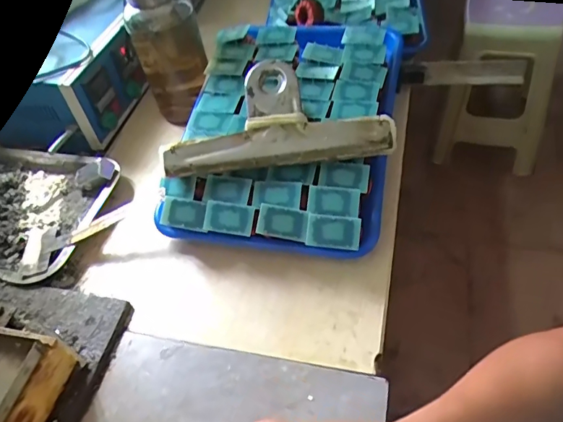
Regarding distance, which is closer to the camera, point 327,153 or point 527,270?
point 327,153

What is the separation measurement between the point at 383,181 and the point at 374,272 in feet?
0.31

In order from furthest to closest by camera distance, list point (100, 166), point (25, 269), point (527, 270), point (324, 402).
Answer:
point (527, 270), point (100, 166), point (25, 269), point (324, 402)

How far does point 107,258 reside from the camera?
20.90 inches

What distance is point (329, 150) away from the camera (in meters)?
0.47

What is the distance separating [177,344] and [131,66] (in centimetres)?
40.9

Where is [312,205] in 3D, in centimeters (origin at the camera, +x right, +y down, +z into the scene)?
(3.0, -0.5, 45.8)

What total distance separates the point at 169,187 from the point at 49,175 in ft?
0.73

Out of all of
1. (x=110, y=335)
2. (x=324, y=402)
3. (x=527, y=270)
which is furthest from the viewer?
(x=527, y=270)

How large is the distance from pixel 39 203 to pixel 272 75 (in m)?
0.34

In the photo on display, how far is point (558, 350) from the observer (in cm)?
34.0

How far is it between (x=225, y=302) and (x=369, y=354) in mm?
149

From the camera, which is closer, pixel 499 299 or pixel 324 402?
pixel 324 402

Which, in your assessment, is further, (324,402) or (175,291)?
(175,291)

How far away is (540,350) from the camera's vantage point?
1.131ft

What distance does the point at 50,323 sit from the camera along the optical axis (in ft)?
1.53

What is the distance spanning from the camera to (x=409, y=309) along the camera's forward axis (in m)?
1.56

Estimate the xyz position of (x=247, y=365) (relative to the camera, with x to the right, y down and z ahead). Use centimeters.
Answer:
(-3.0, 13.7, 42.0)

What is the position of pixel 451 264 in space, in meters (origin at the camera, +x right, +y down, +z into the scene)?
(0.530, 0.168, 1.473)

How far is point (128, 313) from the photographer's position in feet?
1.56

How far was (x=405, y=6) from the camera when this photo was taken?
0.63 m

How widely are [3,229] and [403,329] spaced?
1.32 metres

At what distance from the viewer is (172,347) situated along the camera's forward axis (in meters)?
0.45
